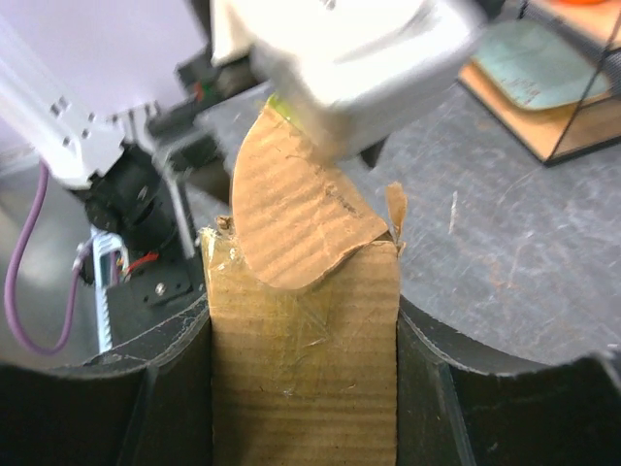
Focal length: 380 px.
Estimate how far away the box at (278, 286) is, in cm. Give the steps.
Real span ≈ 5.1 cm
Edges: (207, 283), (398, 292)
Span in pixels = √((398 − 207)² + (292 − 283)²) = 191 px
Distance from the camera = focal length × real span ÷ span in pixels = 380 × 5.1 ÷ 191 = 10.1 cm
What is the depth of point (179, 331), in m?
0.10
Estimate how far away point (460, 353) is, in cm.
8.2
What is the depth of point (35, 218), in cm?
35.8
